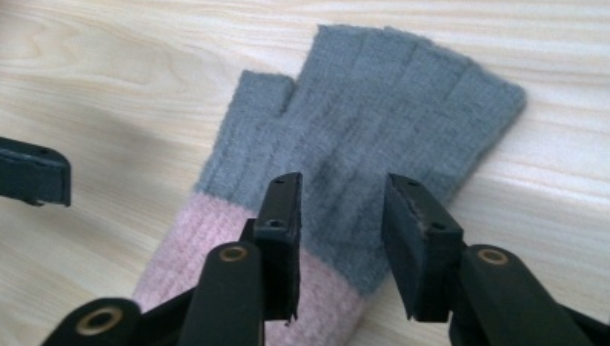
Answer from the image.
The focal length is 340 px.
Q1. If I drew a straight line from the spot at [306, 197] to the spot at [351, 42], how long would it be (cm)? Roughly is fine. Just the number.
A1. 8

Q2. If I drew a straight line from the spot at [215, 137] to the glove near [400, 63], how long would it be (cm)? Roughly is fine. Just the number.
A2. 10

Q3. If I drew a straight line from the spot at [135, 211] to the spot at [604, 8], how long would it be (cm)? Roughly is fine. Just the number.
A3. 24

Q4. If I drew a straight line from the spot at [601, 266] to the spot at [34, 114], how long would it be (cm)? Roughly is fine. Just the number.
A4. 33

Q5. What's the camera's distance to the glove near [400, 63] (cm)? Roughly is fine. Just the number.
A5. 15

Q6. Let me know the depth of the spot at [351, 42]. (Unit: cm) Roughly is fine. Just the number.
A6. 16

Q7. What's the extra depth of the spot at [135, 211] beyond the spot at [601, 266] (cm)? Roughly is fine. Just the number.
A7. 7

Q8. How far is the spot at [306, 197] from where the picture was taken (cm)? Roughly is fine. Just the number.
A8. 14

